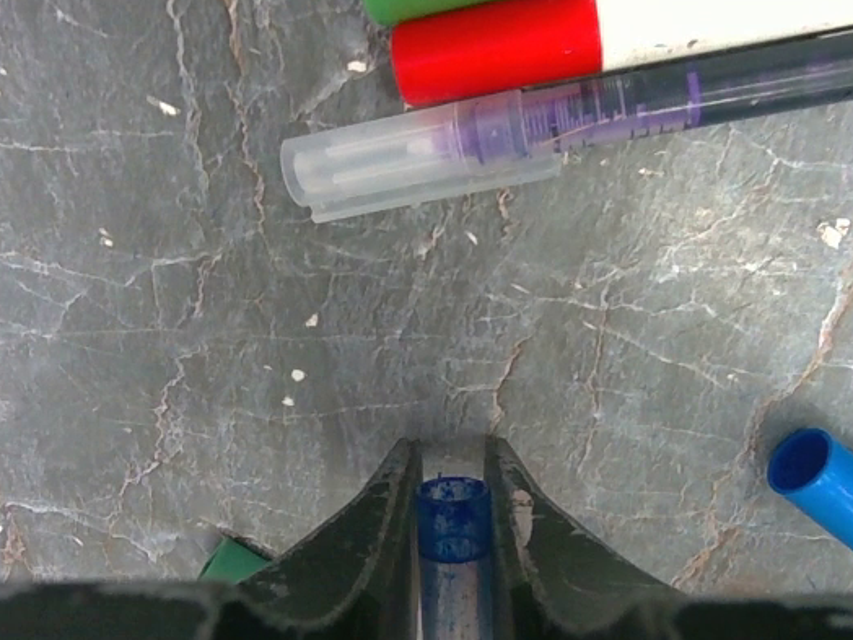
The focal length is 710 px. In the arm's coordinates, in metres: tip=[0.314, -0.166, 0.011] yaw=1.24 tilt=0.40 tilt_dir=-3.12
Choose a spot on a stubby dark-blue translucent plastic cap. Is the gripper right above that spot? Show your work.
Stubby dark-blue translucent plastic cap: at (453, 534)
Going straight down, the gripper lands at: (454, 447)
Error right in the picture: about 0.005 m
Error up in the picture: about 0.007 m, ignoring height (the point only appears below the landing spot because of the viewpoint)
Picture right, in the arm's axes = (cos(yaw), sin(yaw)) = (cos(1.24), sin(1.24)) = (0.325, 0.946)
Picture up, in the arm's axes = (-sin(yaw), cos(yaw)) = (-0.946, 0.325)
Move = error right * picture right + error up * picture up = 0.005 * (0.325, 0.946) + 0.007 * (-0.946, 0.325) = (-0.005, 0.007) m
New position = tip + move = (0.314, -0.166) + (-0.005, 0.007) = (0.309, -0.159) m
Distance to move = sqrt((-0.005)^2 + 0.007^2) = 0.009 m
Lined up (within 0.02 m)? 0.009 < 0.02, so yes
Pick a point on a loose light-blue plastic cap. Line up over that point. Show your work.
Loose light-blue plastic cap: at (852, 497)
Going straight down, the gripper lands at: (454, 447)
Error right in the picture: about 0.076 m
Error up in the picture: about 0.004 m
Picture right, in the arm's axes = (cos(yaw), sin(yaw)) = (cos(1.24), sin(1.24)) = (0.325, 0.946)
Picture up, in the arm's axes = (-sin(yaw), cos(yaw)) = (-0.946, 0.325)
Move = error right * picture right + error up * picture up = 0.076 * (0.325, 0.946) + 0.004 * (-0.946, 0.325) = (0.021, 0.073) m
New position = tip + move = (0.314, -0.166) + (0.021, 0.073) = (0.335, -0.093) m
Distance to move = sqrt(0.021^2 + 0.073^2) = 0.076 m
Lined up already (within 0.02 m)? 0.076 >= 0.02, so no
